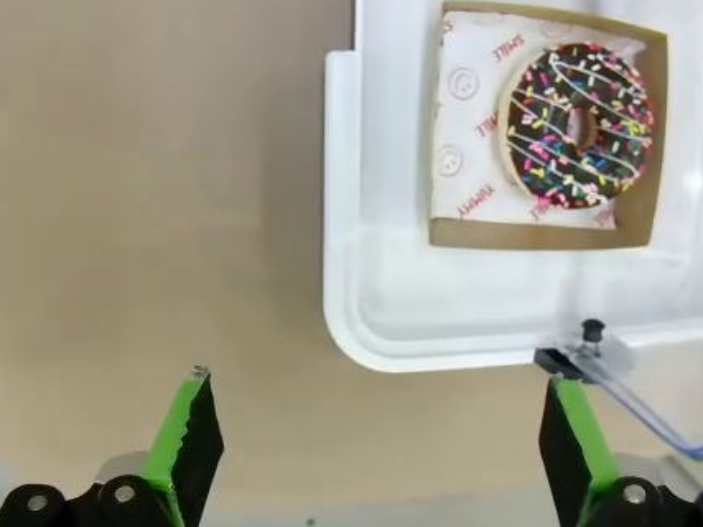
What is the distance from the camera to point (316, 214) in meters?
0.340

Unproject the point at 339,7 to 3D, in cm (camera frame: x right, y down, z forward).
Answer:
(-0.7, -14.1, 30.8)

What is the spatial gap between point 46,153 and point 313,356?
0.660ft

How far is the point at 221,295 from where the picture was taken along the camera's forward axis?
0.347 meters

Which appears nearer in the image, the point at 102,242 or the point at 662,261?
the point at 102,242

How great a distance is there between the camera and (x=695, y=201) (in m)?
0.365

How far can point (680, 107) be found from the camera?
34.4 centimetres

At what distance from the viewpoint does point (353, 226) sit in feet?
1.056

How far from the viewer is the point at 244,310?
0.351 m

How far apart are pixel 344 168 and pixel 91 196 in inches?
5.81

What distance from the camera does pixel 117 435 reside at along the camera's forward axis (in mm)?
364

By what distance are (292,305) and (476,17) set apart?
0.198 meters

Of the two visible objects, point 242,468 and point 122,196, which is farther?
point 242,468

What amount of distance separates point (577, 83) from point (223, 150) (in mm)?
197

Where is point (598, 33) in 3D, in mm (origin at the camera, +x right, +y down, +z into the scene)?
(142, -130, 305)

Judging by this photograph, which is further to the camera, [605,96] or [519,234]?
[519,234]

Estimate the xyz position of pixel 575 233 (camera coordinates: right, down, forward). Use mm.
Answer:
(136, -17, 345)

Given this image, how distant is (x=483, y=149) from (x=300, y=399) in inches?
7.50

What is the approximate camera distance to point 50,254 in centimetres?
32.7

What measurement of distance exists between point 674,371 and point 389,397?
0.737 feet

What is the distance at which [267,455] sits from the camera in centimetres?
38.0
